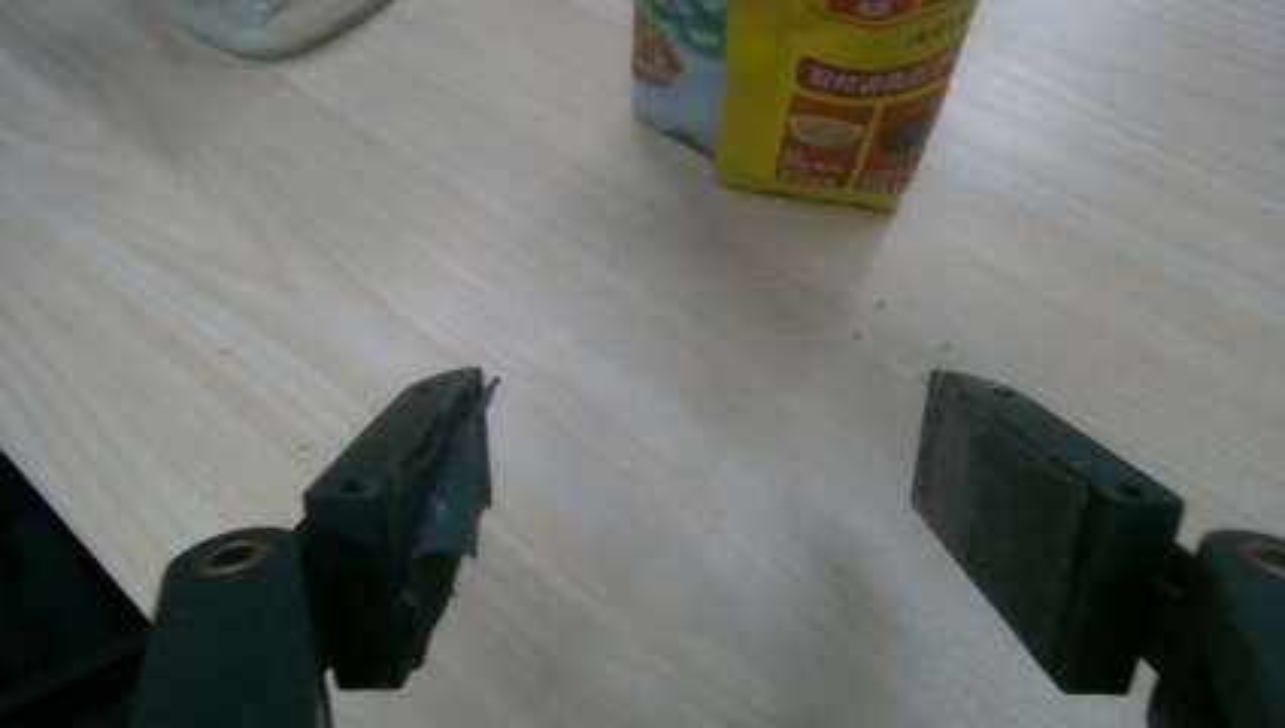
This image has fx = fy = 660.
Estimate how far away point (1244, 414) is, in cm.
13.8
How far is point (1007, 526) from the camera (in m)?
0.079
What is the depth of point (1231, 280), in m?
0.154
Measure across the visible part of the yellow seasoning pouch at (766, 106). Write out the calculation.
Physical size ≈ 7.4 cm
Edges: (634, 106), (941, 106)
Size in pixels = 941 − 634 = 307 px
